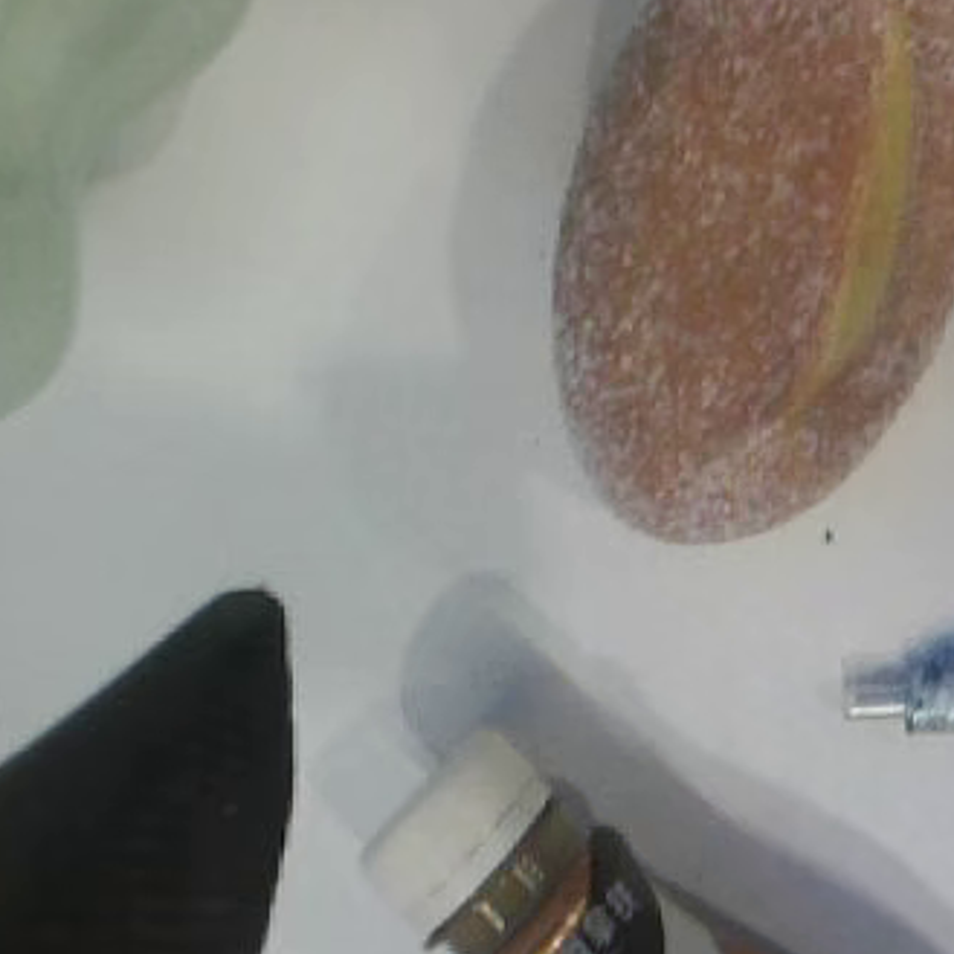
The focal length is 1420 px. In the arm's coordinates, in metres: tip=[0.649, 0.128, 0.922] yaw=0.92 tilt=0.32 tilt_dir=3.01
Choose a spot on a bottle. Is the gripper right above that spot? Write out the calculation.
Bottle: at (581, 952)
Where the gripper would land: (779, 464)
Offset right in the picture ≈ -0.033 m
Offset up in the picture ≈ -0.083 m
Picture right, in the arm's axes = (cos(yaw), sin(yaw)) = (cos(0.92), sin(0.92)) = (0.606, 0.796)
Picture up, in the arm's axes = (-sin(yaw), cos(yaw)) = (-0.796, 0.606)
Move = offset right × picture right + offset up × picture up = -0.033 × (0.606, 0.796) + (-0.083) × (-0.796, 0.606) = (0.046, -0.077) m
Goal = tip + move = (0.649, 0.128) + (0.046, -0.077) = (0.695, 0.051) m
Distance to move = √(0.046² + (-0.077)²) = 0.090 m
Lined up (within 0.02 m)? 0.090 ≥ 0.02, so no
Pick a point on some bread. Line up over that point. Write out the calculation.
Bread: at (766, 227)
Where the gripper would land: (779, 464)
Offset right in the picture ≈ -0.001 m
Offset up in the picture ≈ 0.037 m
Picture right, in the arm's axes = (cos(yaw), sin(yaw)) = (cos(0.92), sin(0.92)) = (0.606, 0.796)
Picture up, in the arm's axes = (-sin(yaw), cos(yaw)) = (-0.796, 0.606)
Move = offset right × picture right + offset up × picture up = -0.001 × (0.606, 0.796) + 0.037 × (-0.796, 0.606) = (-0.030, 0.022) m
Goal = tip + move = (0.649, 0.128) + (-0.030, 0.022) = (0.619, 0.150) m
Distance to move = √((-0.030)² + 0.022²) = 0.037 m
Lined up before the move (within 0.02 m)? 0.037 ≥ 0.02, so no
